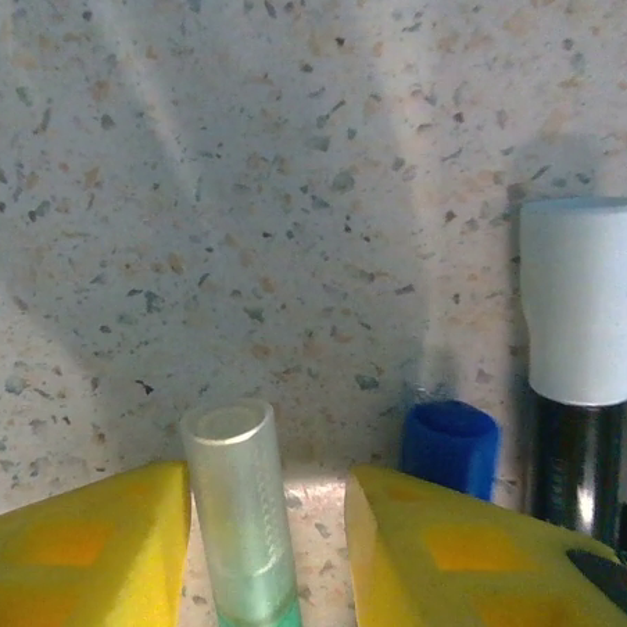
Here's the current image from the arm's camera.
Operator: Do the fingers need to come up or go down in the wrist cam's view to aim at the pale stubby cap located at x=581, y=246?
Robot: up
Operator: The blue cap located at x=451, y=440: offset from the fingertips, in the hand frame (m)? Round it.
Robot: 0.03 right; 0.01 up; 0.00 back
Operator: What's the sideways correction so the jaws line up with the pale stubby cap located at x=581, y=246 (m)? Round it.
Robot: 0.05 right
